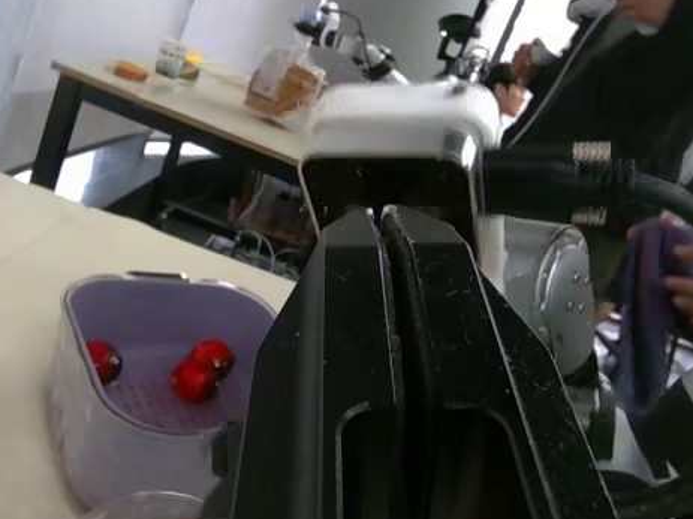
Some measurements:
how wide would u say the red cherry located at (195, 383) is Approx. 0.03 metres
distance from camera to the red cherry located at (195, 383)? Approx. 0.40 metres
